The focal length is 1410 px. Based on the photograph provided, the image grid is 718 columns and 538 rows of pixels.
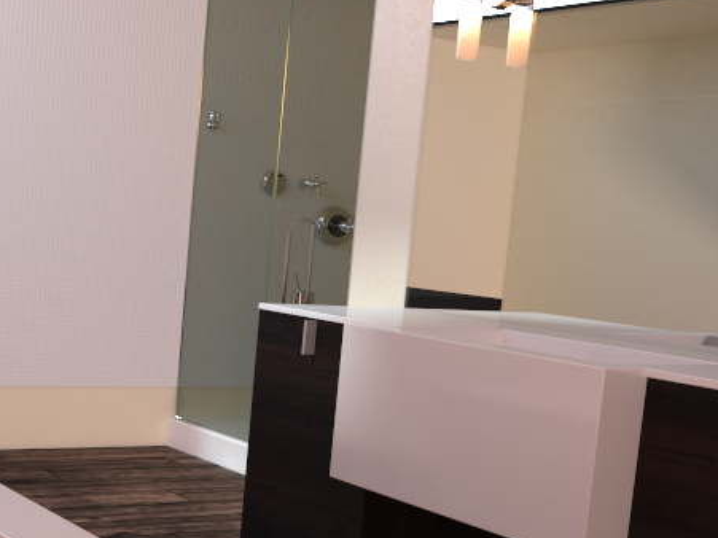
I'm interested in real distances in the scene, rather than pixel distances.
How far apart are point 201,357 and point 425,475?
3.80 metres

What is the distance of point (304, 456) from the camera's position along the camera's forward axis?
2.62 meters

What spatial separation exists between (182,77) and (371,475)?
3927 millimetres

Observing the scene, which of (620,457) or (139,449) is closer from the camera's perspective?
(620,457)

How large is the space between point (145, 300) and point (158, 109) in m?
0.80

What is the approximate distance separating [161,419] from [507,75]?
11.9 ft

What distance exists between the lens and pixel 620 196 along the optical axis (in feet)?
8.22

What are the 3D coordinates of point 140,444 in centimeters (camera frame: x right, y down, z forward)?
(-94, 76, 601)

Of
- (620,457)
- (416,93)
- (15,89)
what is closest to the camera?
(620,457)

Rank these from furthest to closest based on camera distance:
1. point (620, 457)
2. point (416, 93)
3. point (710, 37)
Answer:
1. point (416, 93)
2. point (710, 37)
3. point (620, 457)

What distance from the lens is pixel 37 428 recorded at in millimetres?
5729

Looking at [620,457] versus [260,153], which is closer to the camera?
[620,457]

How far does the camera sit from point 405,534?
99.2 inches

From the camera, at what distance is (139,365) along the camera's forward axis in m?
5.96

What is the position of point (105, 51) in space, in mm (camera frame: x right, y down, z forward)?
(-1033, -884, 5783)

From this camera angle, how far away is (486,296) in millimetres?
2779

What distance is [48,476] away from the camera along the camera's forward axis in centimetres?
516

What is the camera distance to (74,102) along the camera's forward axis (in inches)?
225

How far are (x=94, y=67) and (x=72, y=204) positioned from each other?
562 millimetres

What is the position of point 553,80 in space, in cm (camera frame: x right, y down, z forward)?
(36, -35, 267)

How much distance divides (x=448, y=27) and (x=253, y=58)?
2.83 meters

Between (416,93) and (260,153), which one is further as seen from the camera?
(260,153)

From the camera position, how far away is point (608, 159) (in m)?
2.54
